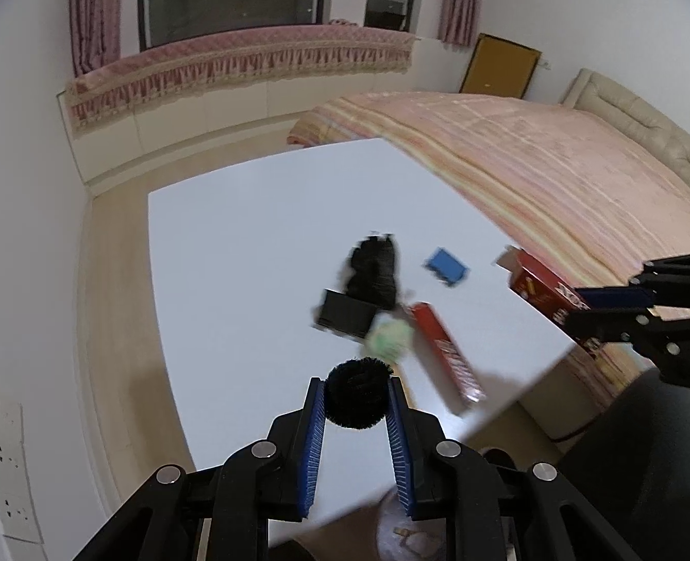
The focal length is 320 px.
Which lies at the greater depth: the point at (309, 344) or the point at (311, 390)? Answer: The point at (309, 344).
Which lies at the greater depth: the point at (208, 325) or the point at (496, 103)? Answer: The point at (496, 103).
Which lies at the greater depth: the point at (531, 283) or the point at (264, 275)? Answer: The point at (264, 275).
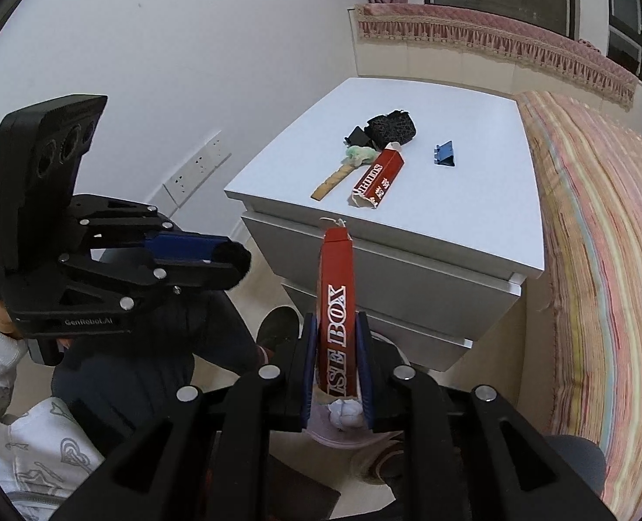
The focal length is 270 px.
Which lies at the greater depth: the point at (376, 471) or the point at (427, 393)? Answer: The point at (376, 471).
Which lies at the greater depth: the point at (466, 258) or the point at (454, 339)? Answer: The point at (454, 339).
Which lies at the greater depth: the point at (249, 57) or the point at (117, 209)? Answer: The point at (249, 57).
